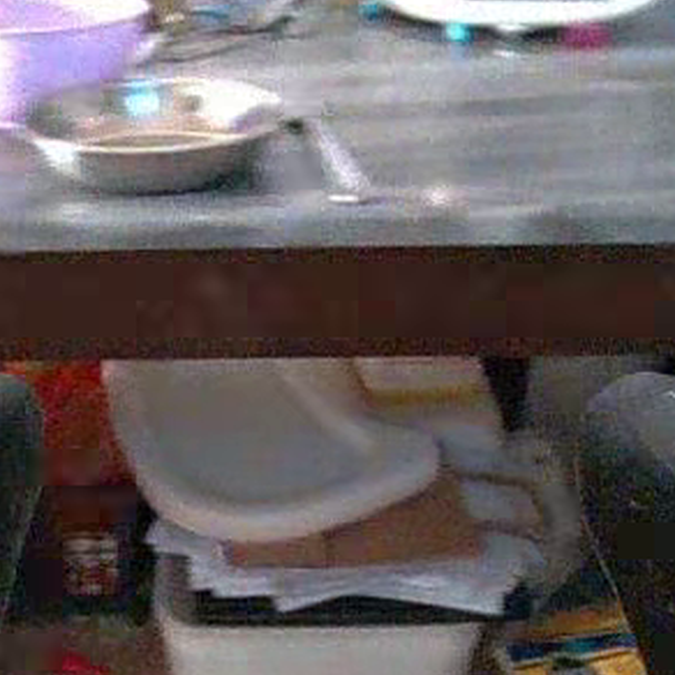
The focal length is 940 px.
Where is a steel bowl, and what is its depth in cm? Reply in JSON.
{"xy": [167, 153], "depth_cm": 42.3}
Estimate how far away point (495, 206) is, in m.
0.43
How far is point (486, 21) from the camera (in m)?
0.75
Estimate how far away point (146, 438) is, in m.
0.98
